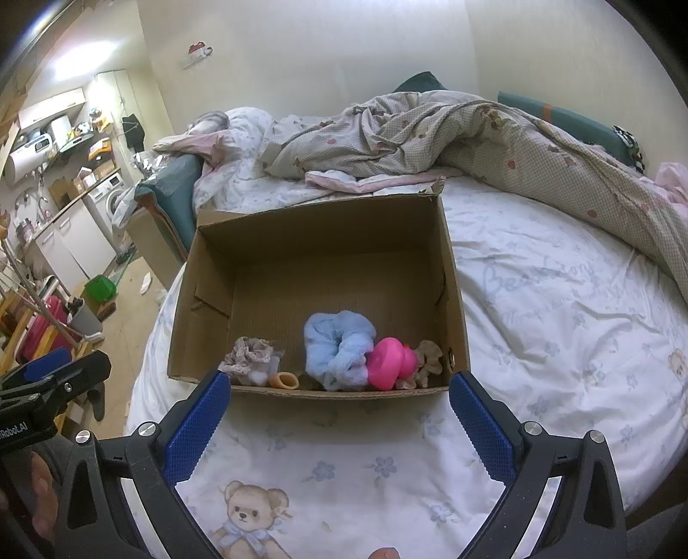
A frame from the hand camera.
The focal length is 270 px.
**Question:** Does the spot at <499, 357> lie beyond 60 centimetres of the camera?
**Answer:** nope

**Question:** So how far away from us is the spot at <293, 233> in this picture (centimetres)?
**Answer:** The estimated depth of the spot at <293, 233> from the camera is 30.6 centimetres.

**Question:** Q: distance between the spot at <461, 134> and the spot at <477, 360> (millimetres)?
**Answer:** The estimated distance from the spot at <477, 360> to the spot at <461, 134> is 587 millimetres.

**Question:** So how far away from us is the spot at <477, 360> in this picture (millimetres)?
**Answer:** In camera coordinates, the spot at <477, 360> has a depth of 275 millimetres.

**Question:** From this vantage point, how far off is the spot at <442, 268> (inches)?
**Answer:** Measured from the camera, the spot at <442, 268> is 10.1 inches away.

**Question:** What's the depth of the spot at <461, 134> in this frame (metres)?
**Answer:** The spot at <461, 134> lies at roughly 0.542 metres from the camera.

